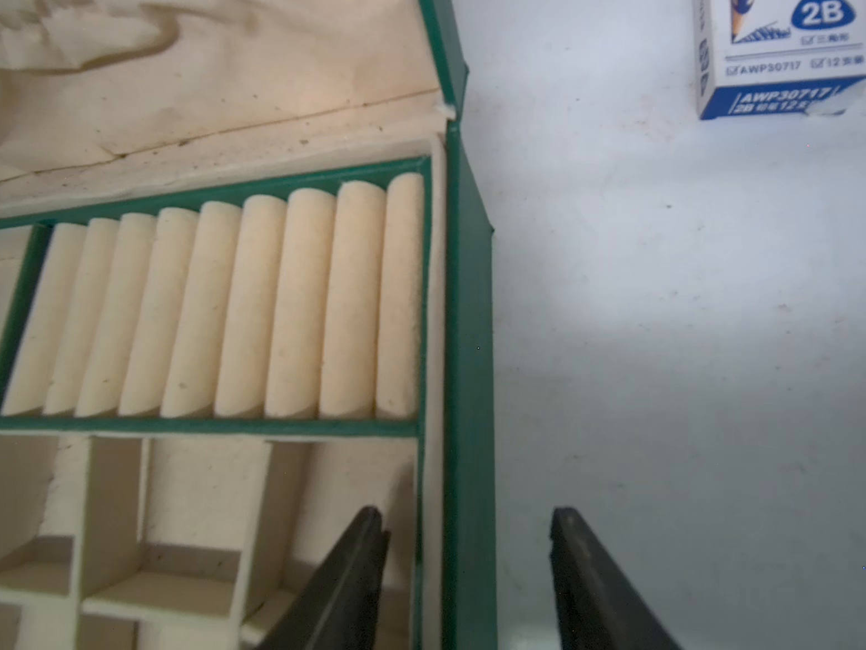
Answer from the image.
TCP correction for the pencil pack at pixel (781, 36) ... 5 inches to the right, then 4 inches up
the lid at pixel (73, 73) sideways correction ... 4 inches to the left
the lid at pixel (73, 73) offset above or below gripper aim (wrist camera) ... 4 inches up
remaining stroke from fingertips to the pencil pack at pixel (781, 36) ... 4 inches
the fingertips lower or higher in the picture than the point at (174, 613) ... higher
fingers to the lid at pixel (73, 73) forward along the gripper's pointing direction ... 2 inches
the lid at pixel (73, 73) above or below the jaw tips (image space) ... above
